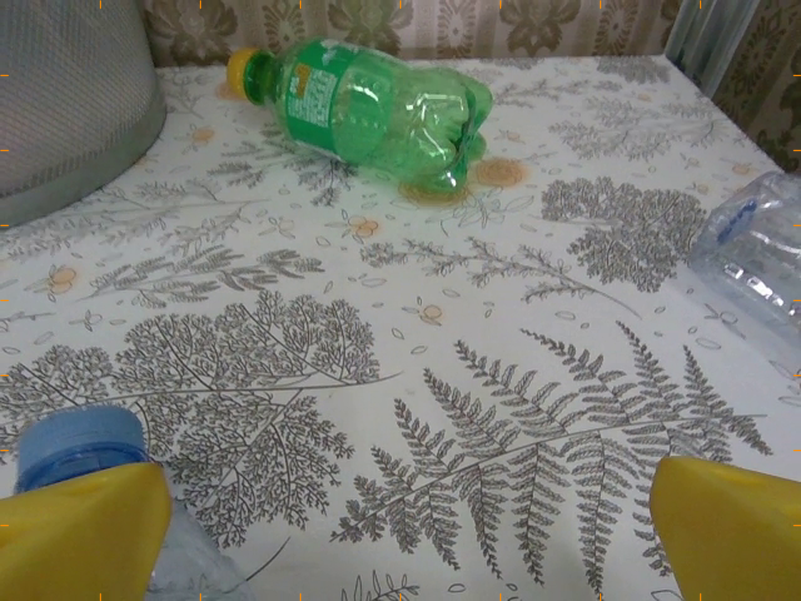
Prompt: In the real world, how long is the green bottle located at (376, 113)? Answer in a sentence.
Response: At its longest, the green bottle located at (376, 113) measures roughly 15.8 cm.

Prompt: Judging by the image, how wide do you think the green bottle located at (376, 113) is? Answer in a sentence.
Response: The width of the green bottle located at (376, 113) is 5.8 cm.

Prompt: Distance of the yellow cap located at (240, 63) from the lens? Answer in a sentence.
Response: From where the picture was taken, the yellow cap located at (240, 63) is about 28.6 cm away.

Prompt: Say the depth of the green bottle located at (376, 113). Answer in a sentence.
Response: From the viewpoint of this photo, the green bottle located at (376, 113) is 24.9 cm away.

